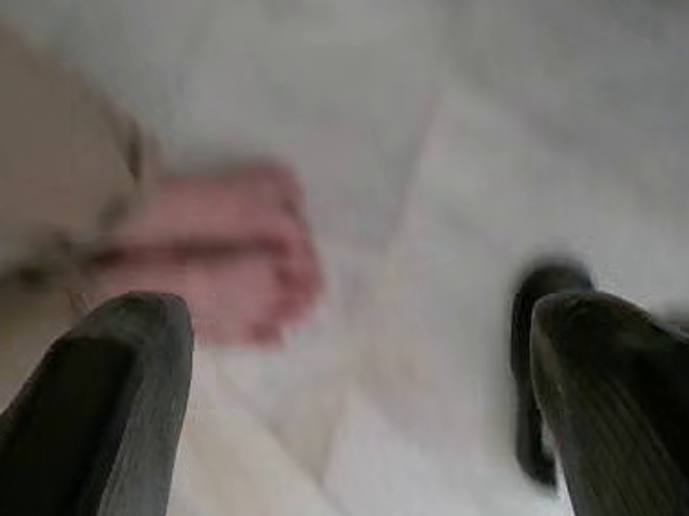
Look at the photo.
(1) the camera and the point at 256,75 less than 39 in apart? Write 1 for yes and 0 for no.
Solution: 1
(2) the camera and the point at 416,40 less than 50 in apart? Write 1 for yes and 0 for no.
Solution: 1
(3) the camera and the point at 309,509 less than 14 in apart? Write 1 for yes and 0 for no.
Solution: 0
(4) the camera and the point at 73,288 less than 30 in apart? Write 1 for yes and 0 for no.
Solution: 1
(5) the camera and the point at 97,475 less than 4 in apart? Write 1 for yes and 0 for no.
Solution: 1
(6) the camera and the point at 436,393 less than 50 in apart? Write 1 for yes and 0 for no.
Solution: 1
